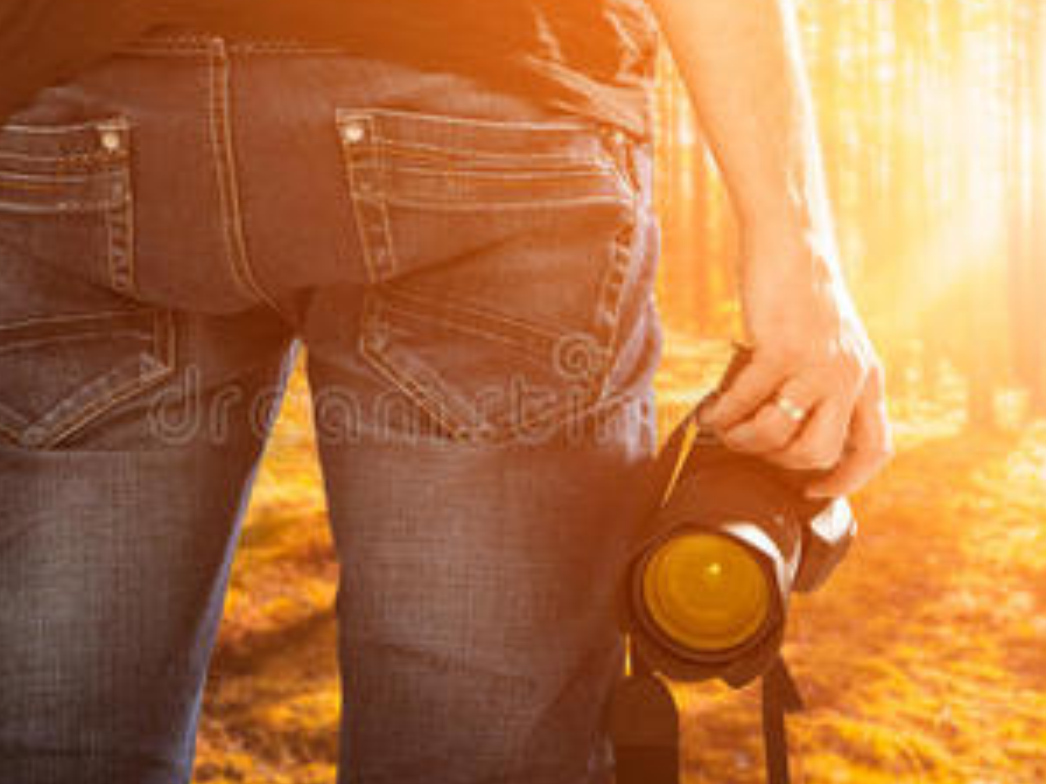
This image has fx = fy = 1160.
I'm wondering how far the spot at pixel [365, 29] is from the black dslr camera at [725, 554]. around 0.309 m
Could you estimate how far the back pocket of jeans at [47, 278] is from the camera? around 0.563 m
camera to the black dslr camera at [725, 554] distance pls around 0.582 m
What distance separates the camera lens from the camera? around 0.585 m
What depth would a depth sensor at the camera report for the spot at pixel [750, 218]? around 0.609 m
